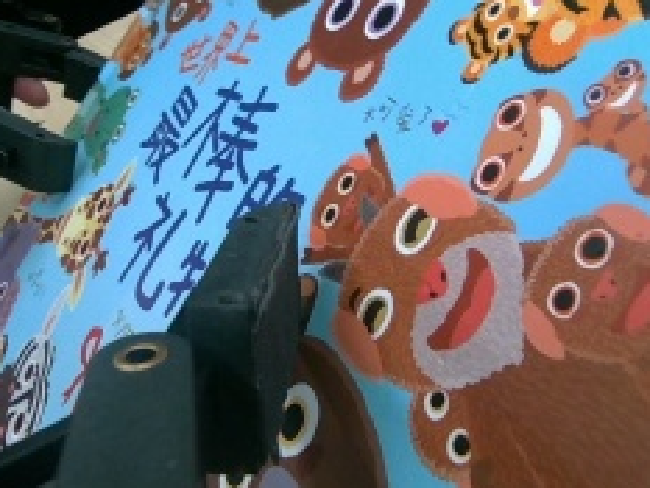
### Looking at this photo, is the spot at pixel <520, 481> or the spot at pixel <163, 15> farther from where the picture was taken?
spot at pixel <163, 15>

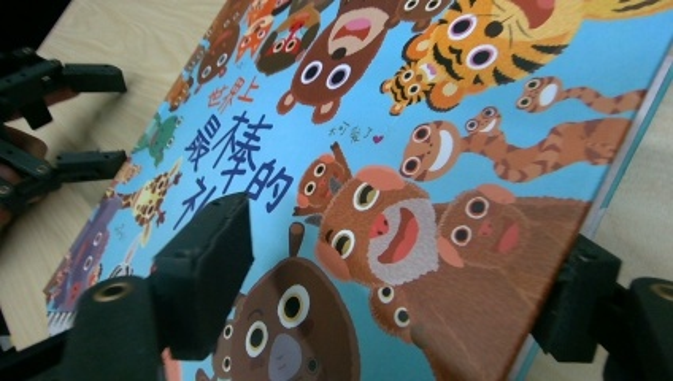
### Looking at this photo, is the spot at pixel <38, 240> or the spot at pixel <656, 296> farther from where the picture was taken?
spot at pixel <38, 240>

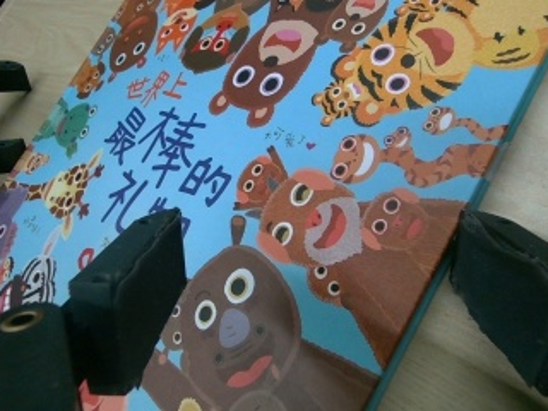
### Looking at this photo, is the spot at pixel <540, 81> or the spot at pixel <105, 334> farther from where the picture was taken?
spot at pixel <540, 81>

